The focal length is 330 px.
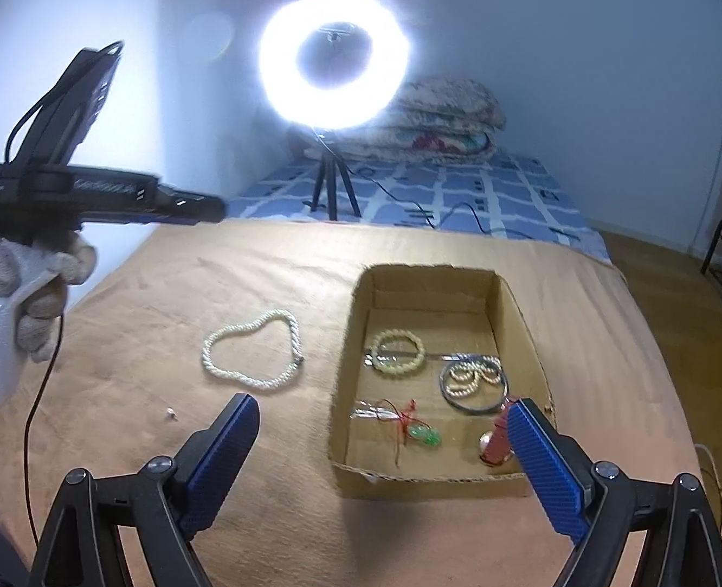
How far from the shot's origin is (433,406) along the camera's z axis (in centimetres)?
30.6

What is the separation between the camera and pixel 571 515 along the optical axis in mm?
58

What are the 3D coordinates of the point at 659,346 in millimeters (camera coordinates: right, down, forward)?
(966, 166, 753)

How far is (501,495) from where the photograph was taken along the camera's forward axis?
216mm

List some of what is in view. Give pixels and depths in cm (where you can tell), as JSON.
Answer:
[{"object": "red strap", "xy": [497, 441], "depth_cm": 21.9}, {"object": "bead bracelet", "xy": [398, 351]}, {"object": "green pendant", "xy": [424, 435], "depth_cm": 27.0}, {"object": "pearl necklace", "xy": [252, 354]}, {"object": "cardboard box", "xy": [355, 300], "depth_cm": 35.8}, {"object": "tan blanket", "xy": [246, 274], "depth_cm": 52.5}]

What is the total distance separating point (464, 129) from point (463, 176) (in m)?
0.184

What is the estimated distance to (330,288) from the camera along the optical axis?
1.574 ft

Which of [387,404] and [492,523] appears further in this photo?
[387,404]

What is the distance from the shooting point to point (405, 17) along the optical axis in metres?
1.150

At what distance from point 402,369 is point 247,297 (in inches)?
10.13

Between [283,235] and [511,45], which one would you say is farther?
[511,45]

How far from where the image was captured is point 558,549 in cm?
17.4

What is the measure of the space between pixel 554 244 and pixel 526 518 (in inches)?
20.51

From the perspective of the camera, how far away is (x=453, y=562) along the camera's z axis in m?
0.184

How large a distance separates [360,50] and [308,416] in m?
0.608

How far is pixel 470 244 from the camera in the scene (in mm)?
574

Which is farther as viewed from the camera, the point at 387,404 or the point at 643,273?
the point at 643,273

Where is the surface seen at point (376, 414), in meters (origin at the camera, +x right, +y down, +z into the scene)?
(0.014, 0.112, 0.297)
